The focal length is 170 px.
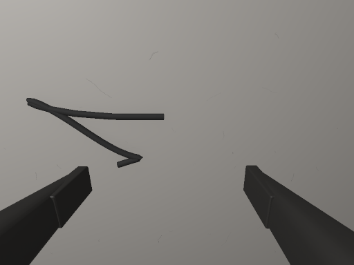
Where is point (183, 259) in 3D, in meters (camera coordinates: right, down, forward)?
(0.009, 0.171, 0.232)

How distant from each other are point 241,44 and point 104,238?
0.274 m

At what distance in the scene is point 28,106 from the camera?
174 millimetres

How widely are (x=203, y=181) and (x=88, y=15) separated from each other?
20.4 centimetres

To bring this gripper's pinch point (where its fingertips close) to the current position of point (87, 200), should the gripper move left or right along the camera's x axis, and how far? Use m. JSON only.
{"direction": "left", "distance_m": 0.099}

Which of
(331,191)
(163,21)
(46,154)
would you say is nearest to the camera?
(163,21)

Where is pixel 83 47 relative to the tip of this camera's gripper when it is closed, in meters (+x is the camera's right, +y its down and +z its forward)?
(-0.081, -0.111, 0.044)

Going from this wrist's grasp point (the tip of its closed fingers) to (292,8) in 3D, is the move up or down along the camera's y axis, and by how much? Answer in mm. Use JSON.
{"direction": "up", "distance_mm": 145}

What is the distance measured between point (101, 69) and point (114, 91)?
0.023 metres

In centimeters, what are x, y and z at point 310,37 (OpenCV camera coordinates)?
(12.8, -9.1, 16.5)

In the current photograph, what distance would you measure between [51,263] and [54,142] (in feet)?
0.564

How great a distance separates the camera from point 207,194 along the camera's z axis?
0.207 metres

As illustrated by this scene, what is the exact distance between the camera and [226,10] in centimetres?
15.7

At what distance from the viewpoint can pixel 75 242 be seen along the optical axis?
8.67 inches

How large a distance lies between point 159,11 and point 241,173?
187 mm

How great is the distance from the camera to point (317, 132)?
0.190 m

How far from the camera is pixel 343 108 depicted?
0.603 feet

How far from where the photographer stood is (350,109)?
0.184 m

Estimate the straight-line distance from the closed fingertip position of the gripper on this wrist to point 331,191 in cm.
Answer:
22.1

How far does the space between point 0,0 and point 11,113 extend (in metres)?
0.101

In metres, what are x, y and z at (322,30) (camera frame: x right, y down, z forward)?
(0.138, -0.097, 0.163)

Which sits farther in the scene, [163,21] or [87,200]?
[87,200]

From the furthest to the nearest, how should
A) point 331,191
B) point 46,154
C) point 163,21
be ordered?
1. point 331,191
2. point 46,154
3. point 163,21

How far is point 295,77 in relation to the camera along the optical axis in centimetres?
17.4

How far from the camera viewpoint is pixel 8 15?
0.502ft

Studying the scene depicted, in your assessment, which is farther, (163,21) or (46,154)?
(46,154)
